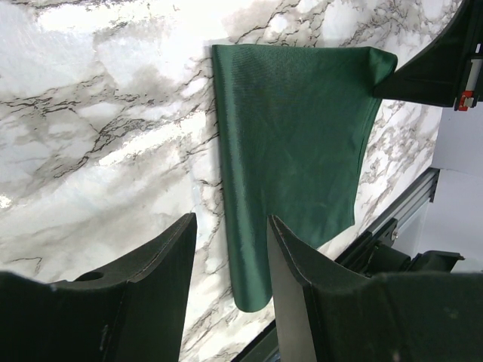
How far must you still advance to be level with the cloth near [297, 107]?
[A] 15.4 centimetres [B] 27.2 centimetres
A

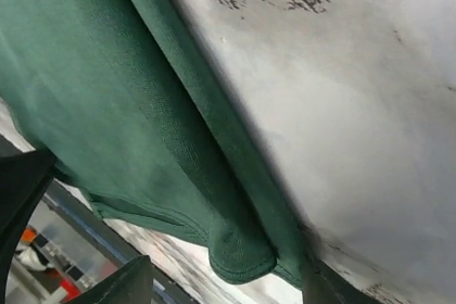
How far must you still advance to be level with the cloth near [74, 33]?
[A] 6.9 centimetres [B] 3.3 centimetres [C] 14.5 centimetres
A

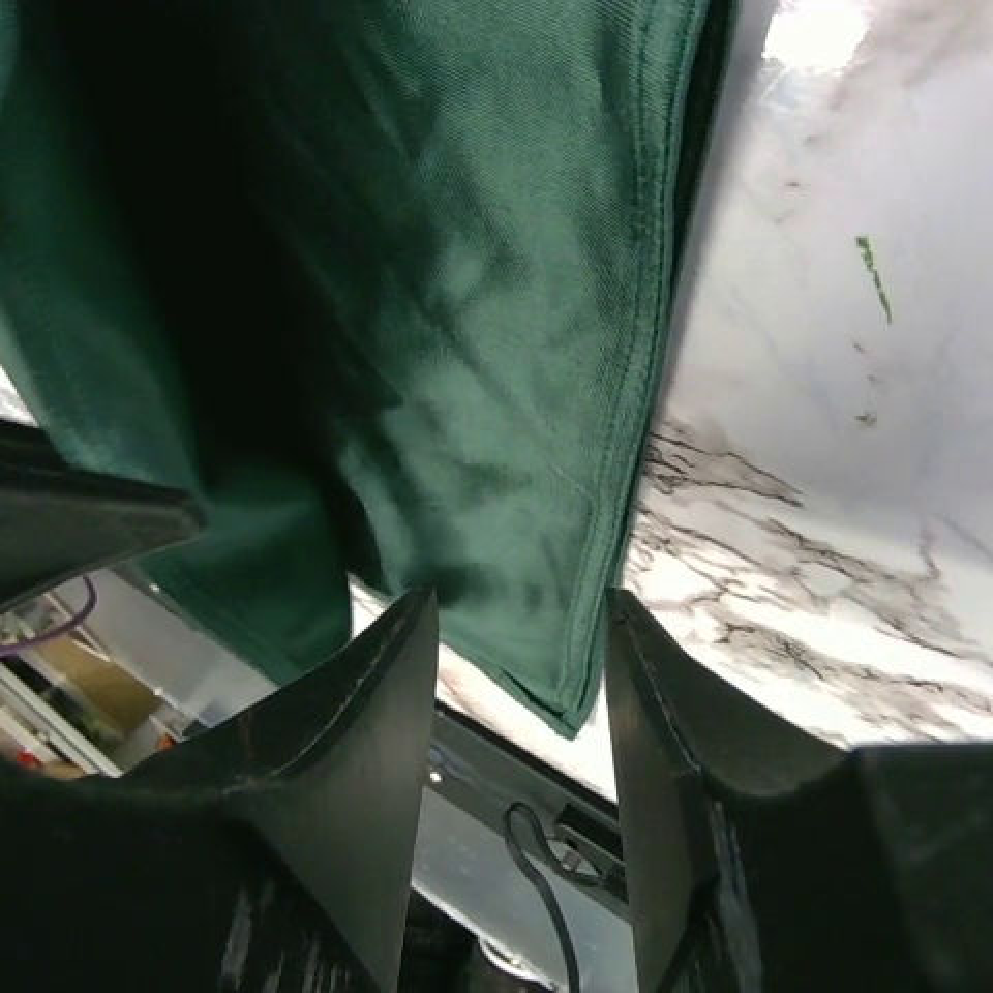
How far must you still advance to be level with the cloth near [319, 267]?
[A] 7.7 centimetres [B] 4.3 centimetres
A

